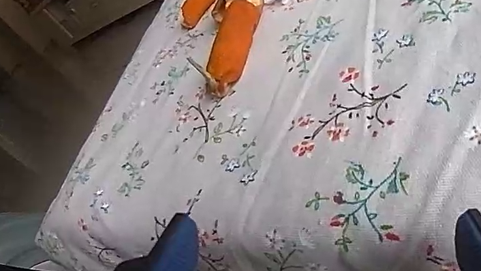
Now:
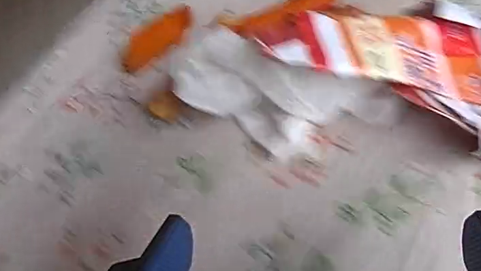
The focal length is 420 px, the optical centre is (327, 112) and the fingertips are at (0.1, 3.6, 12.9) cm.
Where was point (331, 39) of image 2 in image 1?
out of view
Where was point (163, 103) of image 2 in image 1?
[216, 23]
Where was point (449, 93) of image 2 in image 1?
out of view
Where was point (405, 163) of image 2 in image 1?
out of view
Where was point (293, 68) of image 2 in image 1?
out of view
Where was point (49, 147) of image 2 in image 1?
[153, 85]
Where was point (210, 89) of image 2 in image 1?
out of view
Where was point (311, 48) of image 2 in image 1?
out of view
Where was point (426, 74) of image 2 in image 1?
out of view
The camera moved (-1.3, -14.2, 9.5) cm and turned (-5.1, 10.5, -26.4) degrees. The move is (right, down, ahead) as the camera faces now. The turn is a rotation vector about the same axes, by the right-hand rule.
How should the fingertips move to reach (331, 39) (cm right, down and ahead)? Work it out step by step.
In image 1: out of view, so can't triangulate
Estimated depth ~ 16.6 cm
Right of the camera = (x - centre x) * depth / focal length = (331 - 327) * 16.6 / 420 = 0.2 cm
Down from the camera = (y - centre y) * depth / focal length = (39 - 112) * 16.6 / 420 = -2.9 cm
From the fingertips = (right, down, depth) - fingertips = (0.2, -2.9, 16.6) - (0.1, 3.6, 12.9) = (0.1, -6.5, 3.7) cm
Between the fingers? no
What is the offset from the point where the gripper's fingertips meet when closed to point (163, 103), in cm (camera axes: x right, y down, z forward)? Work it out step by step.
In image 1: (216, 23)
Lens distortion: small
Without the rotation = (216, 23) rotated by (5.1, -10.5, 26.4) degrees = (193, -85)
Disparity in y = -85 - 103 = -188 px
Pixels from centre = -85 - 112 = -197 px
Depth = (focal length * move down - pixels from centre * move ahead) / disparity = (420 * (-14.2) - (-197) * 9.5) / (-188) = (-5964 - (-1871.5)) / (-188) = -4092.5 / (-188) = 21.8 cm
Right of the camera ~ -9.0 cm
Down from the camera ~ -0.5 cm
From the fingertips = (right, down, depth) - fingertips = (-9.0, -0.5, 21.8) - (0.1, 3.6, 12.9) = (-9.1, -4.1, 8.9) cm
Between the fingers? no
